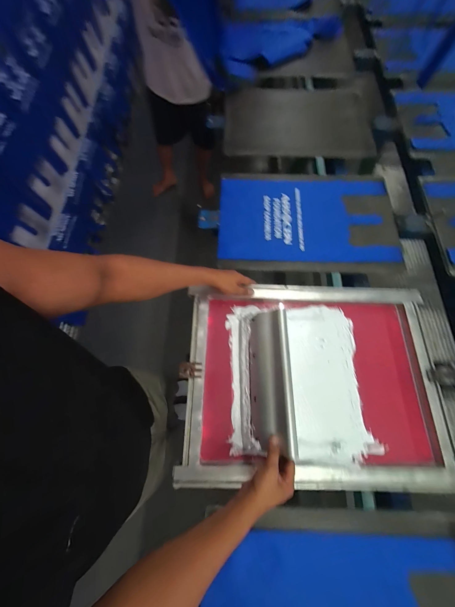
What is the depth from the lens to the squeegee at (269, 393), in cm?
50.5
